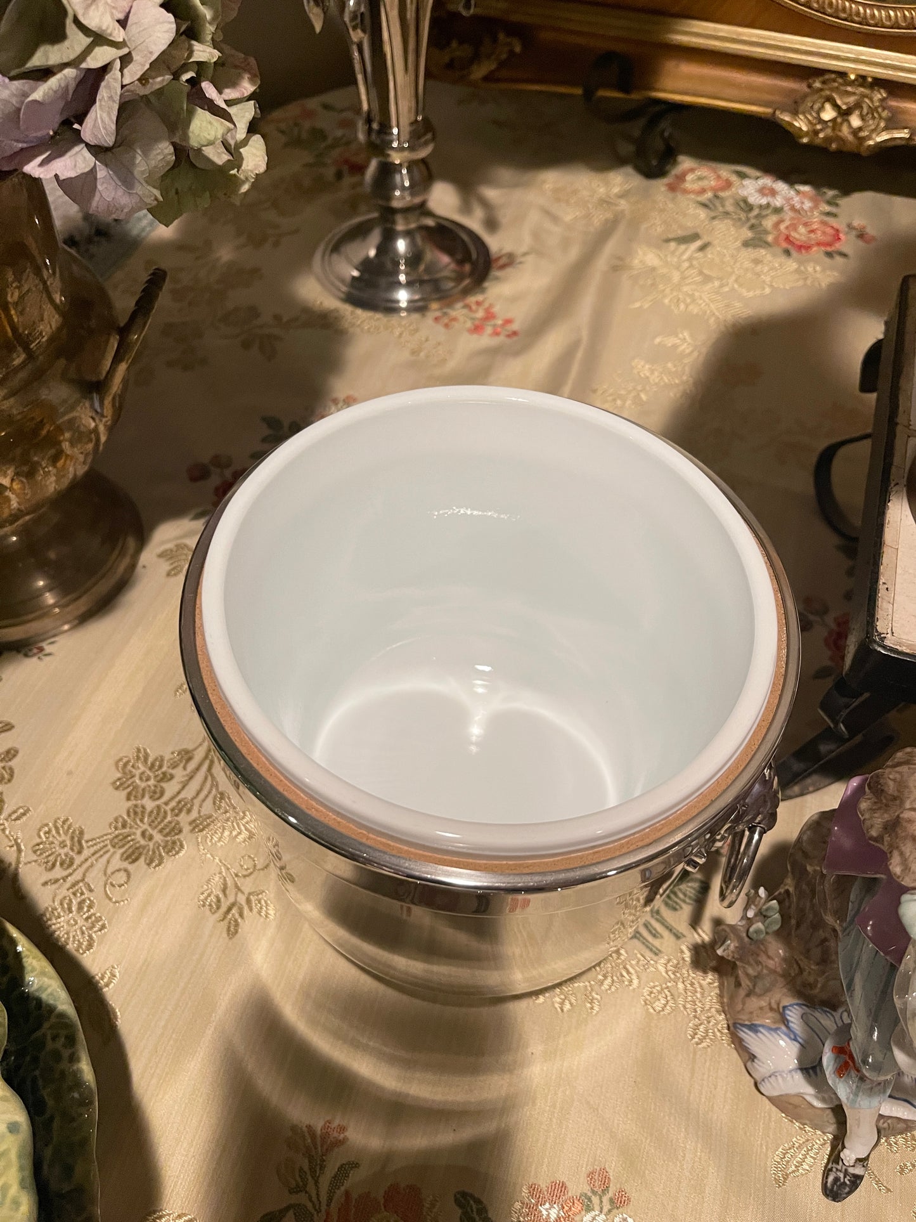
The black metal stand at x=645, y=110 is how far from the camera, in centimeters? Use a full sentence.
Judging by eye, the black metal stand at x=645, y=110 is 64cm from the camera.
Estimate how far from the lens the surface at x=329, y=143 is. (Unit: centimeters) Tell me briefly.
The depth of the surface at x=329, y=143 is 65cm.
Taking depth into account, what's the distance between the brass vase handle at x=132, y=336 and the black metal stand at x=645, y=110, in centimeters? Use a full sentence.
Measured in 3D, the distance from the brass vase handle at x=132, y=336 to the black metal stand at x=645, y=110 is 32cm.
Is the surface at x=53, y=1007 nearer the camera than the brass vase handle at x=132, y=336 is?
yes
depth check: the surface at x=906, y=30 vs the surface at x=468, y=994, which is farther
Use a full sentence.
When the surface at x=906, y=30 and the surface at x=468, y=994 are compared by camera distance, the farther is the surface at x=906, y=30.
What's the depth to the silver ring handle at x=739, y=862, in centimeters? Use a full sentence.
The distance between the lens and the silver ring handle at x=739, y=862 is 36cm.
